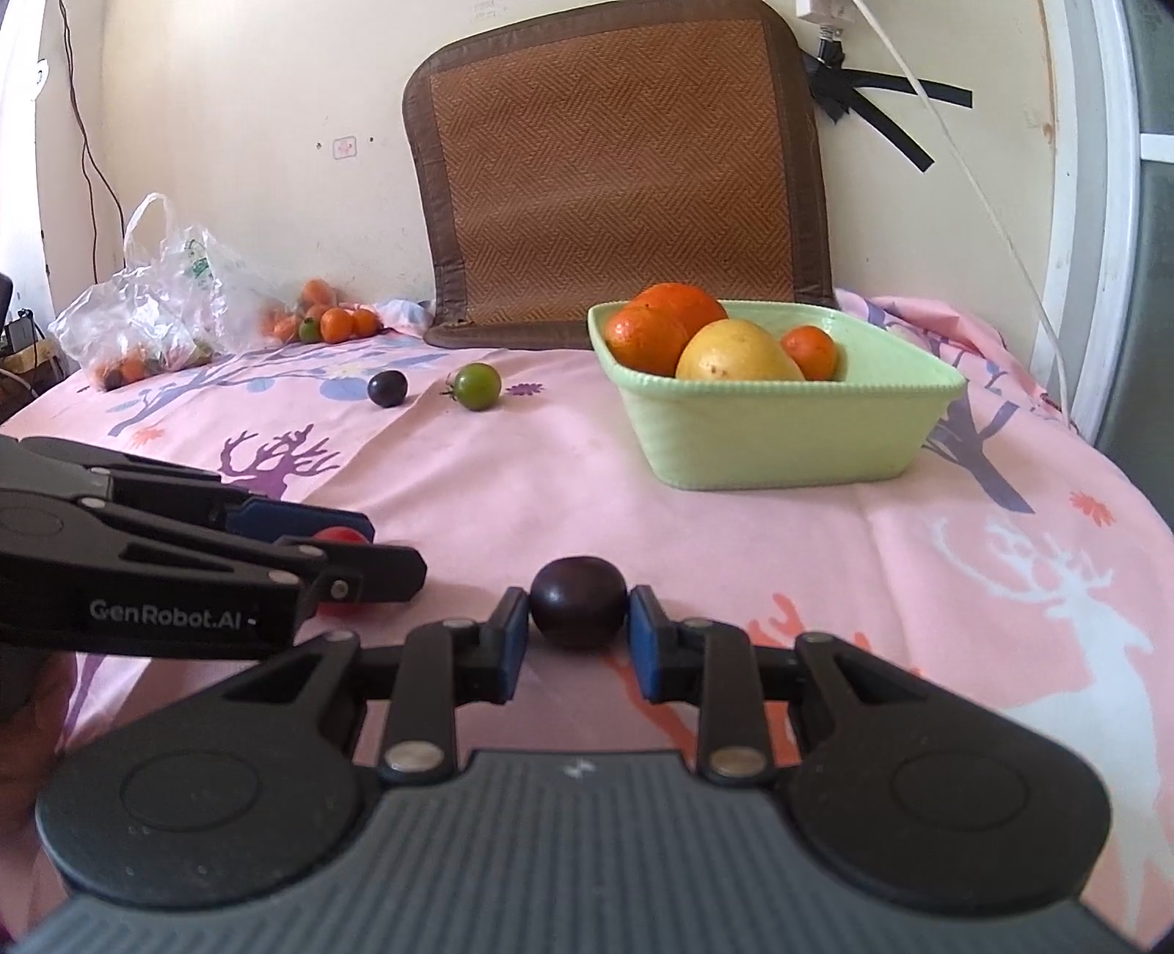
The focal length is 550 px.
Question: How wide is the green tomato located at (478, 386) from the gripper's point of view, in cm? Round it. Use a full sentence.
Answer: Side to side, the width of the green tomato located at (478, 386) is about 3 centimetres.

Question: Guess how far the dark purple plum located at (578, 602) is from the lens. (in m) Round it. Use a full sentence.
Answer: The dark purple plum located at (578, 602) is at a depth of 0.14 metres.

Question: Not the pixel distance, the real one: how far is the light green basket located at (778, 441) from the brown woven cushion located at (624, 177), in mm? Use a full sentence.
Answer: The distance separating the light green basket located at (778, 441) and the brown woven cushion located at (624, 177) is roughly 346 millimetres.

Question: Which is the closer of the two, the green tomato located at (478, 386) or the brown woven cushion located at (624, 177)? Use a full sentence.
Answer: Looking at the green tomato located at (478, 386) and the brown woven cushion located at (624, 177), the camera sits closer to the green tomato.

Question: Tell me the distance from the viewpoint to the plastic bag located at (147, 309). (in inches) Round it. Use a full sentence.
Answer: The plastic bag located at (147, 309) sits 19 inches from the camera.

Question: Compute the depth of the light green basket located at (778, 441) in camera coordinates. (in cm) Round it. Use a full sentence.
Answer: Along the camera's viewing axis, the light green basket located at (778, 441) is 21 centimetres out.

